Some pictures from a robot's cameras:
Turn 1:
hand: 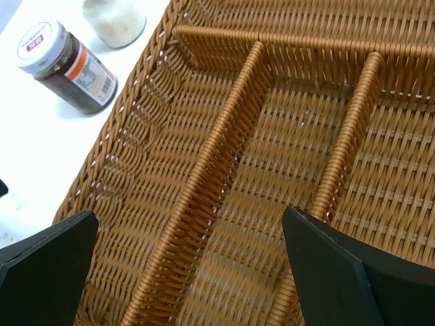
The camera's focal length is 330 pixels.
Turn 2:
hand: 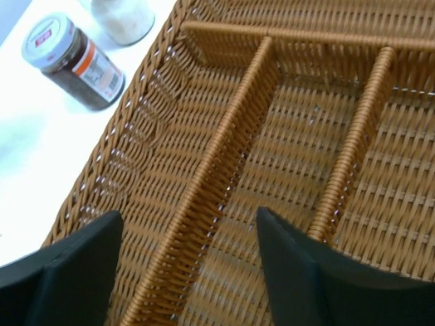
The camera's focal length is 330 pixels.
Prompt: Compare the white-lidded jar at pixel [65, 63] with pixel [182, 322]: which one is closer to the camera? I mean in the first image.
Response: Pixel [182, 322].

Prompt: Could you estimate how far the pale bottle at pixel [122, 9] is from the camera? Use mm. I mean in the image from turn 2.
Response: About 368 mm.

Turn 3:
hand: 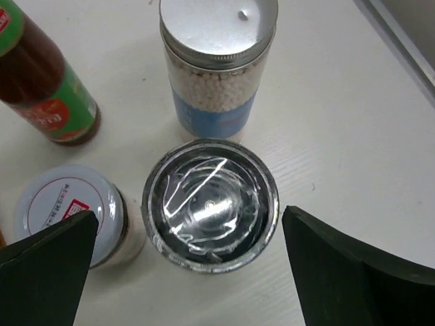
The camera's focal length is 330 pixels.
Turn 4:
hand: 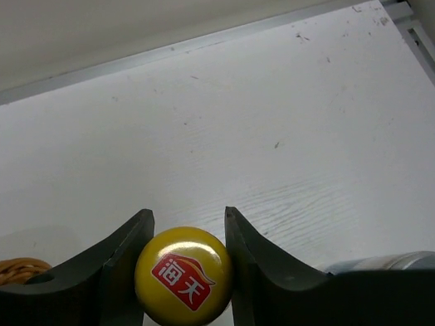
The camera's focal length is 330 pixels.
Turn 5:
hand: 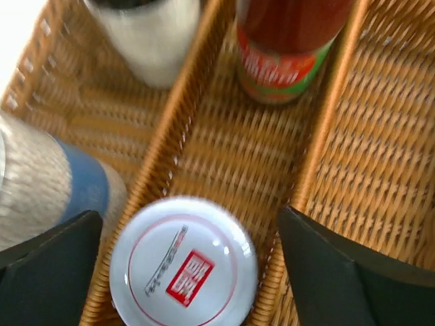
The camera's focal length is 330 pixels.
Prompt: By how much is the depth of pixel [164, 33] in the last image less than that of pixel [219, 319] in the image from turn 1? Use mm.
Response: 53 mm.

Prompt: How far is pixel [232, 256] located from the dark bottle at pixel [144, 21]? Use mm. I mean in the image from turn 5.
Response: About 126 mm.

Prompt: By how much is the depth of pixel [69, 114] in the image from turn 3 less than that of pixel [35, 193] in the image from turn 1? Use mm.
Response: 127 mm.

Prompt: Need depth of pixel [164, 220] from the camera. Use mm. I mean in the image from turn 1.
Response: About 284 mm.

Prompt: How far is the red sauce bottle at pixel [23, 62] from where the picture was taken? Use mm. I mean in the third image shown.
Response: About 185 mm.

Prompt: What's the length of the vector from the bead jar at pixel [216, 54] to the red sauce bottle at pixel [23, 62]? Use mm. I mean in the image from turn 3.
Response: About 118 mm.

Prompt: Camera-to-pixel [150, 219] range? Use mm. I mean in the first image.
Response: About 290 mm.

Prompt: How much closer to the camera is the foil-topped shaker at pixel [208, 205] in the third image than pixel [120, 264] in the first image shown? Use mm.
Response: 133 mm.

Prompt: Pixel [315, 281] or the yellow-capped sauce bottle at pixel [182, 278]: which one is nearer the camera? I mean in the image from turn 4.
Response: Pixel [315, 281].

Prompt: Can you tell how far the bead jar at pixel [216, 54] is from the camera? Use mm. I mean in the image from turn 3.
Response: About 152 mm.

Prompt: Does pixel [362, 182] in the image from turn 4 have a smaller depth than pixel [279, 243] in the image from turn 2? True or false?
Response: False.

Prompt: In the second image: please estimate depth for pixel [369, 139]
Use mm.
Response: About 232 mm.

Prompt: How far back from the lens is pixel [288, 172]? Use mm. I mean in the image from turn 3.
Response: About 290 mm.

